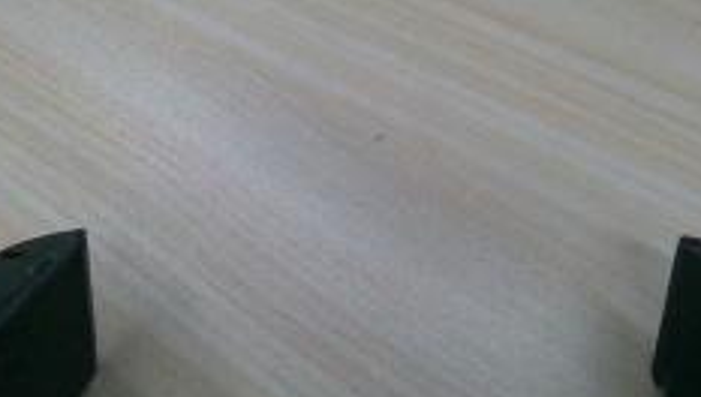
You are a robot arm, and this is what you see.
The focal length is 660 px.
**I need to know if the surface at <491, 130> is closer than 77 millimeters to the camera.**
no

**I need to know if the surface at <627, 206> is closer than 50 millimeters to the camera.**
no

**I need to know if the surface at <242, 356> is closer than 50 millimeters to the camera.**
no

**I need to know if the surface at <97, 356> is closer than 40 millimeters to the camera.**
no

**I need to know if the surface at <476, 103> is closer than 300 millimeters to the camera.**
yes

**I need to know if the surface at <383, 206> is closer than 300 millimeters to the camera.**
yes

